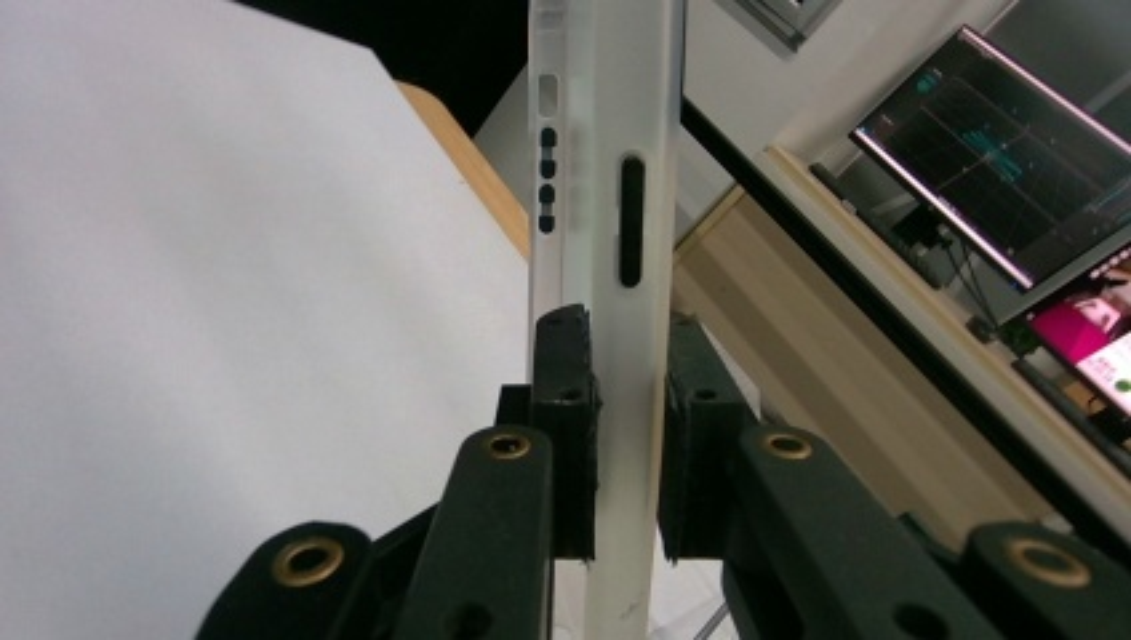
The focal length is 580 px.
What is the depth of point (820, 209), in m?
1.267
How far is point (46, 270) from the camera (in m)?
0.231
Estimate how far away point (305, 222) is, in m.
0.347
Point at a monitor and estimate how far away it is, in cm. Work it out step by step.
Pixel: (996, 153)
Edges: (911, 75), (1101, 239)
Apparent size = sqrt((1101 - 911)**2 + (239 - 75)**2) = 251 px
Real size ~ 59.2 cm
Distance = focal length * real size / apparent size = 580 * 59.2 / 251 = 136.8 cm
